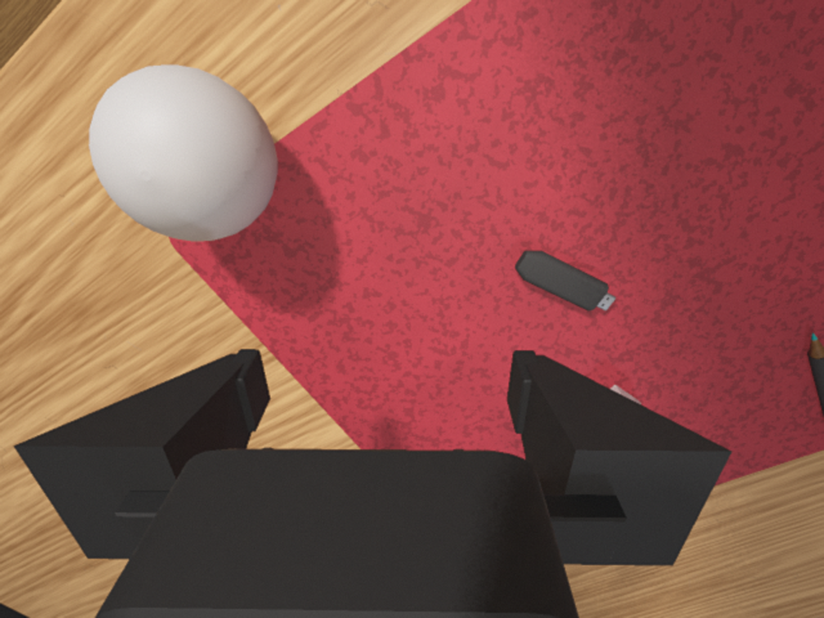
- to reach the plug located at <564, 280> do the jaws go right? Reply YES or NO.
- YES
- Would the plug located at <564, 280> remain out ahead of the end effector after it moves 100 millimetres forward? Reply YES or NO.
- NO
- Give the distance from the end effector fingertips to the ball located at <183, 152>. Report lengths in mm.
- Around 87 millimetres
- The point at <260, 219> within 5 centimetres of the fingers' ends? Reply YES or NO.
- NO
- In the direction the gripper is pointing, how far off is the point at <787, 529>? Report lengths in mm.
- Around 71 millimetres
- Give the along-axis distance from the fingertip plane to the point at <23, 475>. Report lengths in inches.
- Around 2.8 inches
